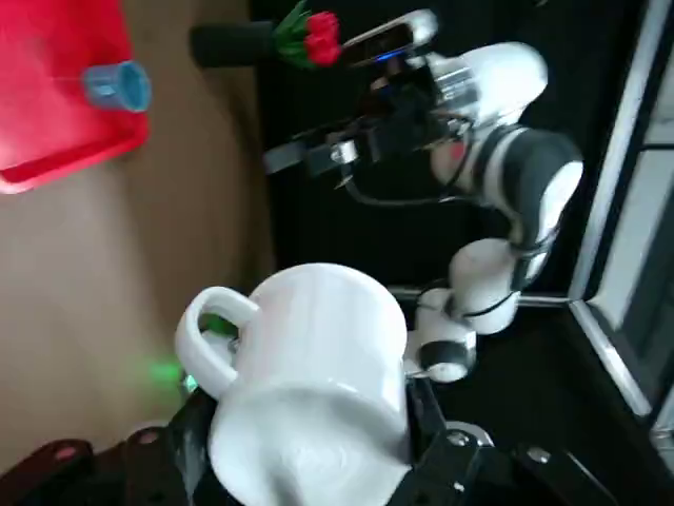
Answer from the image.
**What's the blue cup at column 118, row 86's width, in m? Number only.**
0.064

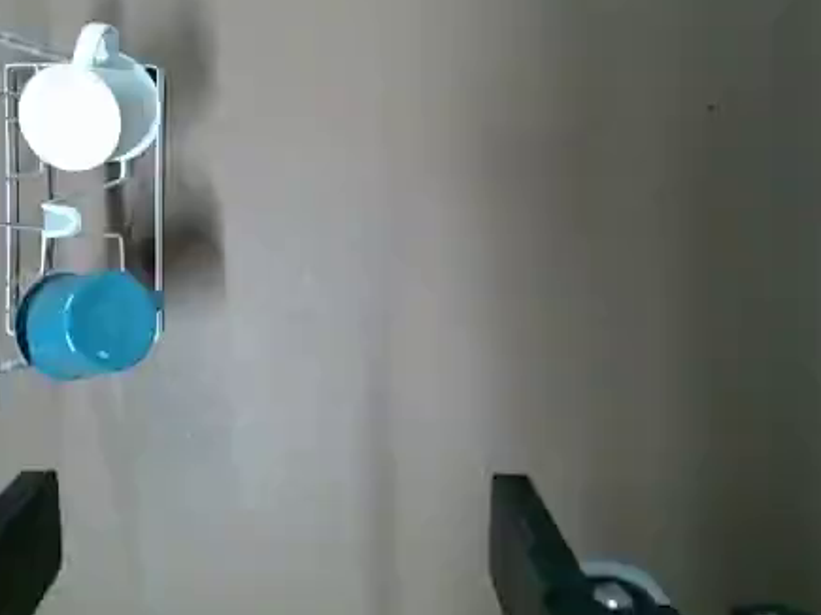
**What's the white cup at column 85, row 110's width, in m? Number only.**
0.088

